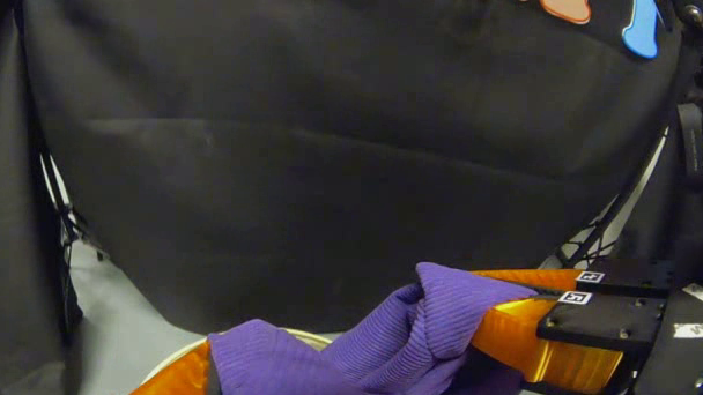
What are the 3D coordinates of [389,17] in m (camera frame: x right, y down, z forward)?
(0.076, -0.300, 0.500)

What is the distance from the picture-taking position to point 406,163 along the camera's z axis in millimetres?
661

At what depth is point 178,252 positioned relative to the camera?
2.323ft

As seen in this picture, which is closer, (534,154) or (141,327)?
(534,154)

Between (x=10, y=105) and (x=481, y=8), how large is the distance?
0.817m

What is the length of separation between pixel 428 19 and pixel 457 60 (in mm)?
90

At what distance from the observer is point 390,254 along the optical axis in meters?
0.808

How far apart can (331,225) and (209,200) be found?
0.792 ft

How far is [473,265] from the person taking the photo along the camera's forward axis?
87.5 centimetres

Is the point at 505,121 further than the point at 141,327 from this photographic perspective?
No

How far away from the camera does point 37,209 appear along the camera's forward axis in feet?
1.667

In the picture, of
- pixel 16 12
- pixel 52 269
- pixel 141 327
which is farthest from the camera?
pixel 141 327

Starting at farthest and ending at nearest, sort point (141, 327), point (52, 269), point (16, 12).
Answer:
point (141, 327) → point (52, 269) → point (16, 12)

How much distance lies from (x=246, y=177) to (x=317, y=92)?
0.682ft

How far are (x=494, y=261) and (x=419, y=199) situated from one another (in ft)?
1.080

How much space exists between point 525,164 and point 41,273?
1013 millimetres

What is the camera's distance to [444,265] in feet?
2.789

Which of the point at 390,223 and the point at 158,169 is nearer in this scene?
the point at 158,169

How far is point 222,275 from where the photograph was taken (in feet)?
2.520

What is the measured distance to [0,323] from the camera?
1.393 ft

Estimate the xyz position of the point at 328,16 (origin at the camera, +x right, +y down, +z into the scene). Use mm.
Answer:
(-15, -299, 486)

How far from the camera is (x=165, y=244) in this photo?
69.2cm

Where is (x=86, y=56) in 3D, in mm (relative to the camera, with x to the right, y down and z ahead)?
(-407, -265, 436)
